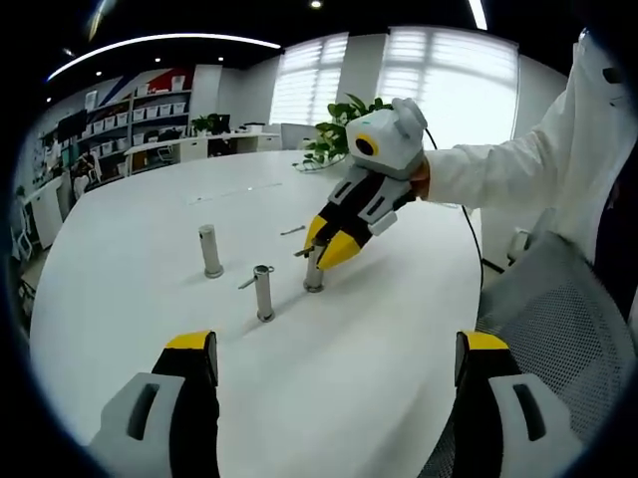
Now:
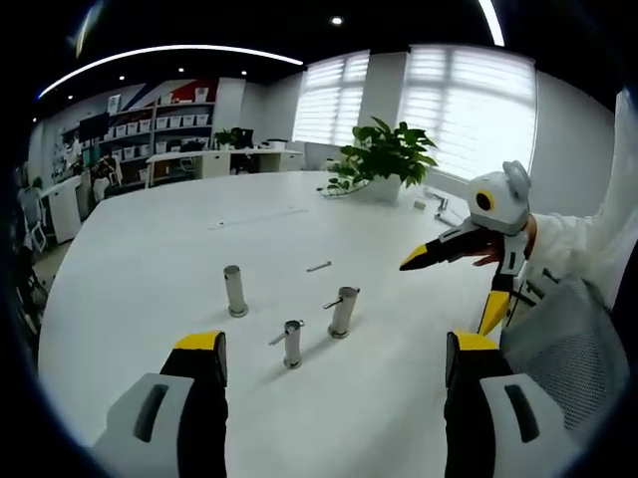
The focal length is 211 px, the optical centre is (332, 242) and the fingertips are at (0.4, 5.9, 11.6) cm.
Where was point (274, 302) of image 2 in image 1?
[248, 261]
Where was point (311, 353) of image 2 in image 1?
[286, 306]
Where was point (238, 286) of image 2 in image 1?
[213, 246]
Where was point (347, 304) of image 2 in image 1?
[318, 252]
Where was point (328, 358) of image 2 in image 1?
[303, 311]
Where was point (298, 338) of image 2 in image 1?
[268, 285]
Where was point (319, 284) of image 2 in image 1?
[293, 244]
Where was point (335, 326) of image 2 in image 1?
[309, 280]
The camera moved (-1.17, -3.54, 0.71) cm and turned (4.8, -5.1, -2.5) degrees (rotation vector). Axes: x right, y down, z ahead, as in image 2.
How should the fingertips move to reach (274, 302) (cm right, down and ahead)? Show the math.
Same point in image 1: (248, 261)
Lens distortion: too large to triangulate
Depth by eye ≈ 27.1 cm
Right of the camera ≈ -7.8 cm
Down from the camera ≈ 8.1 cm
From the fingertips = (right, down, depth) - fingertips = (-7.8, 8.1, 27.1) - (0.4, 5.9, 11.6) = (-8.2, 2.2, 15.5) cm
Would the fingertips close on that exact spot? no
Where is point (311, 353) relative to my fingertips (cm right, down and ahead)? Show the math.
Same point in image 1: (286, 306)
Lens distortion: too large to triangulate
Depth by eye ≈ 21.0 cm
Right of the camera ≈ -2.3 cm
Down from the camera ≈ 12.2 cm
From the fingertips = (right, down, depth) - fingertips = (-2.3, 12.2, 21.0) - (0.4, 5.9, 11.6) = (-2.7, 6.3, 9.4) cm
Would the fingertips close on that exact spot? no
